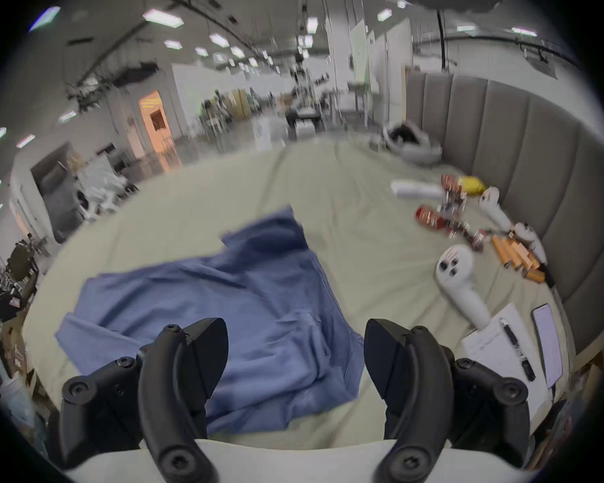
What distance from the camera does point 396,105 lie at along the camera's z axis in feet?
7.02

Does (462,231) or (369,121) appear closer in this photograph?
(462,231)

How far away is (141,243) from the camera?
387 mm

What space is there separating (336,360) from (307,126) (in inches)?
134.10

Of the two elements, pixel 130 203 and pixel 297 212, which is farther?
pixel 130 203

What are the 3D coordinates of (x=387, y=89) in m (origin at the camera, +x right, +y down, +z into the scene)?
(1.435, -2.515, 2.266)

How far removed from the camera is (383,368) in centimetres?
7.7

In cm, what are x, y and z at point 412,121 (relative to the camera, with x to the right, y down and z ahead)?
(51.3, -54.5, 66.2)

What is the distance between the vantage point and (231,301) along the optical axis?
0.25m

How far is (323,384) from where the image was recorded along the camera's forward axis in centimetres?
16.5

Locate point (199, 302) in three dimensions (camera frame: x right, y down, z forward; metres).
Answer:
(-0.154, 0.092, 0.250)

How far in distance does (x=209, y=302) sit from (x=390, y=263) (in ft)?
0.93

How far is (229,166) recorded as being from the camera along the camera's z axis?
27.09 inches

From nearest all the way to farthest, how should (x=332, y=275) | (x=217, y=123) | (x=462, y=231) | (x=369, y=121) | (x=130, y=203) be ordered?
(x=332, y=275) < (x=462, y=231) < (x=130, y=203) < (x=369, y=121) < (x=217, y=123)

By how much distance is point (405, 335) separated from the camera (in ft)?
0.24

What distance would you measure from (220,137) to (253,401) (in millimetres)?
5365

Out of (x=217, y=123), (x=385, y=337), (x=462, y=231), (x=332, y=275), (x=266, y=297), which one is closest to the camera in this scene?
(x=385, y=337)

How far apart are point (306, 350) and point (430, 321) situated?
168 millimetres

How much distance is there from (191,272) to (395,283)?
326 mm

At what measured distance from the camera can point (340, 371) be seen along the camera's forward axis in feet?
0.56

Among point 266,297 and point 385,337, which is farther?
point 266,297

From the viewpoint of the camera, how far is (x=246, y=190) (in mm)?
504

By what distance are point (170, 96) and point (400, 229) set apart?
300.98 inches
